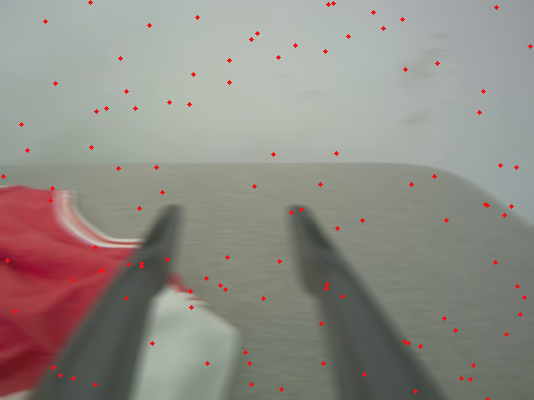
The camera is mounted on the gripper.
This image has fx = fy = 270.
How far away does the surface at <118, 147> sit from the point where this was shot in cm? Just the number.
52.6
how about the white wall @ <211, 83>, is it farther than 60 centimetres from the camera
no
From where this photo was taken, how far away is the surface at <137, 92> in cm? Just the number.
47.4
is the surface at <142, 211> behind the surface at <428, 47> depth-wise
no
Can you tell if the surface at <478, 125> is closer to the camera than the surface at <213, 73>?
no
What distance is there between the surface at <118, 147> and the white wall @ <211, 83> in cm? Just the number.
23.5
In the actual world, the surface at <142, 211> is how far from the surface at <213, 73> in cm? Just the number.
31.7
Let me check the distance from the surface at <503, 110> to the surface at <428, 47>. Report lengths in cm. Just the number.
21.6
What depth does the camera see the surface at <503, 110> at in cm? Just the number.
56.0
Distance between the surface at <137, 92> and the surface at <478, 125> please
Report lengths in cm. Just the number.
66.8
